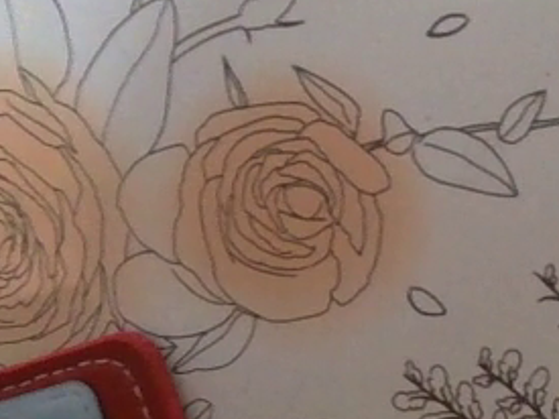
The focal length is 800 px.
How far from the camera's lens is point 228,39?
3.71 inches

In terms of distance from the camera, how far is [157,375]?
10.1 centimetres

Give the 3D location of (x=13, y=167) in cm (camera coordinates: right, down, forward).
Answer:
(-3.5, -0.5, 10.9)

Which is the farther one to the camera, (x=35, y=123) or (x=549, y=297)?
(x=35, y=123)

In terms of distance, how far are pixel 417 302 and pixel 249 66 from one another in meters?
0.03

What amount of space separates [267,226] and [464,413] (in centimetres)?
3.2

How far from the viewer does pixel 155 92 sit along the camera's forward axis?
0.10m

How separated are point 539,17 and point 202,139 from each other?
0.04 metres

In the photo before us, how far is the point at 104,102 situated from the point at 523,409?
0.06m

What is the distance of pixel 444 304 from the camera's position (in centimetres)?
8.7

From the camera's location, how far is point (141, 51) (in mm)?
99

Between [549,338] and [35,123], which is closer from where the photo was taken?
[549,338]

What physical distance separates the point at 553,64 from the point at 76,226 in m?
0.06

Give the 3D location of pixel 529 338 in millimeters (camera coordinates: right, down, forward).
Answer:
(27, 14, 84)

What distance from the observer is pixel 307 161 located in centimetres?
9.2

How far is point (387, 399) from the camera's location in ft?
0.30

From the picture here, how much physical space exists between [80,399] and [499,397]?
5.2 centimetres

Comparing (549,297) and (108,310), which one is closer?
(549,297)

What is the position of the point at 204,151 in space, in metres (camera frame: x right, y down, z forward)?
(-0.009, -0.007, 0.097)

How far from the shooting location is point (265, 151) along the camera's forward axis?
94 millimetres

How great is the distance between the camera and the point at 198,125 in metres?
0.10
